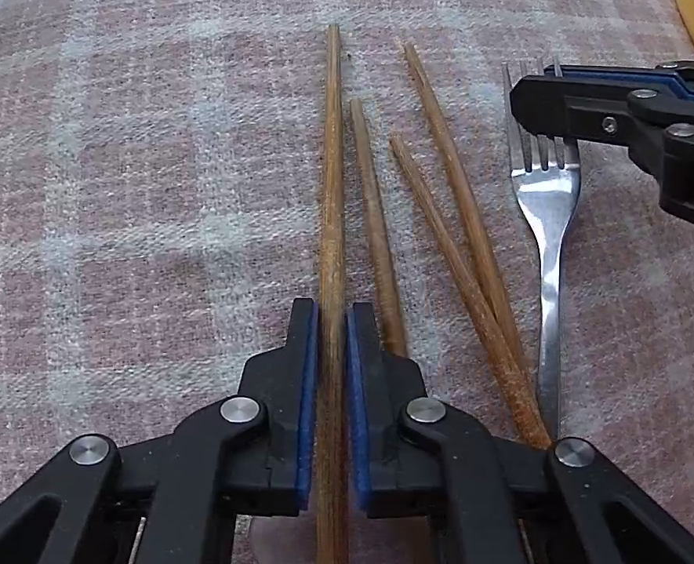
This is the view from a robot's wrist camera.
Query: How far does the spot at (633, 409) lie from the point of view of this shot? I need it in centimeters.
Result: 14 cm
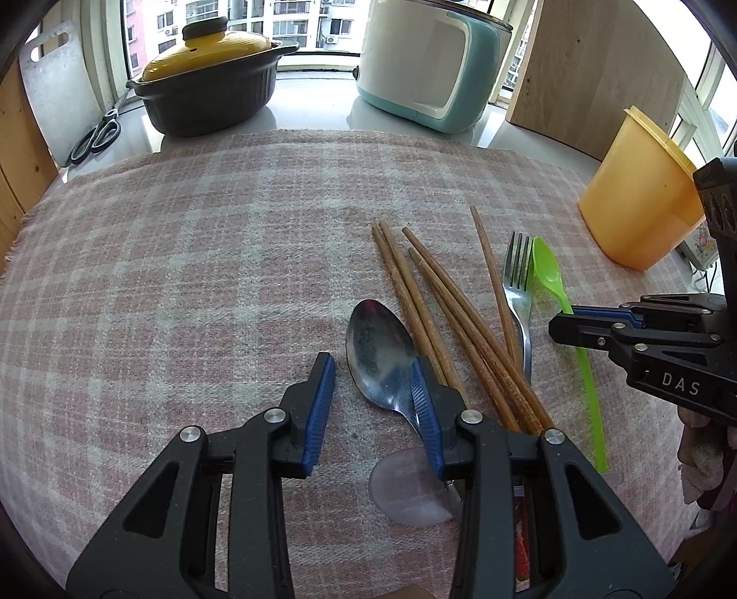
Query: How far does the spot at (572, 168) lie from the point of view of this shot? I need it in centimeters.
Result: 32 cm
